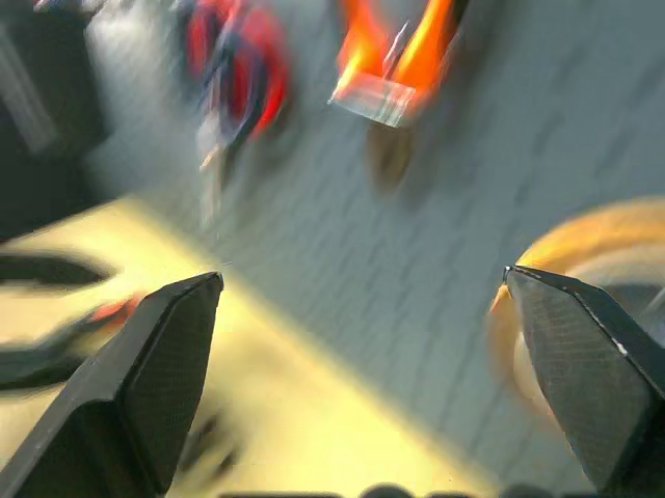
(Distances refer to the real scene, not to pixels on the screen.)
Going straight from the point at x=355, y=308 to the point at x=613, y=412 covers 259 mm.
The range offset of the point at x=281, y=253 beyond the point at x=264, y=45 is 129 mm.
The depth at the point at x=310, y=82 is 239 mm.
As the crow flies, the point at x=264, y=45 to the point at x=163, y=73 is 162 mm.
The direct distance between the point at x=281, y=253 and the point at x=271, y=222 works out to 32 mm.
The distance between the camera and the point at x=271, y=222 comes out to 346 mm.
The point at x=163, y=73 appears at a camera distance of 353 mm.
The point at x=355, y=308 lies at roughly 325 mm from the camera.
